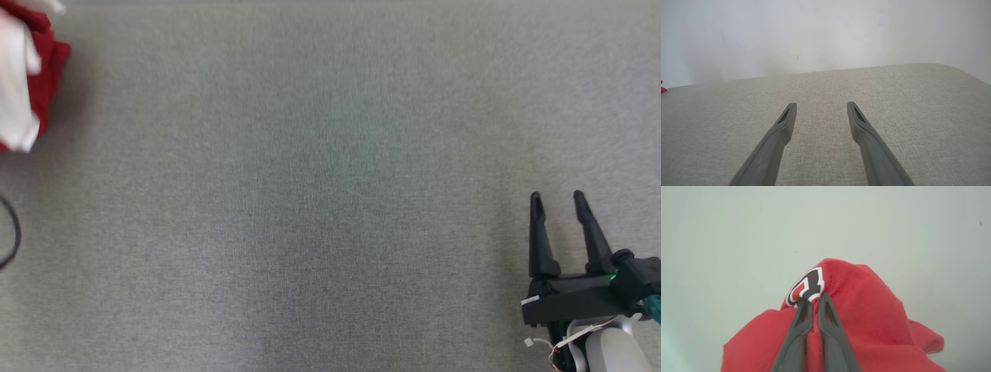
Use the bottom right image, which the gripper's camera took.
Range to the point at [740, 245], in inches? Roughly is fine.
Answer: 17 in
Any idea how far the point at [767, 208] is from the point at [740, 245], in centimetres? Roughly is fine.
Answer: 12 cm
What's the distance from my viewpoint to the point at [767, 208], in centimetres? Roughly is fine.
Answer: 40 cm
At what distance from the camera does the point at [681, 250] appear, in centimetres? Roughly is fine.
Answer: 48 cm
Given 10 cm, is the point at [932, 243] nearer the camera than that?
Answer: no
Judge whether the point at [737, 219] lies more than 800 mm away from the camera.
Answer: no
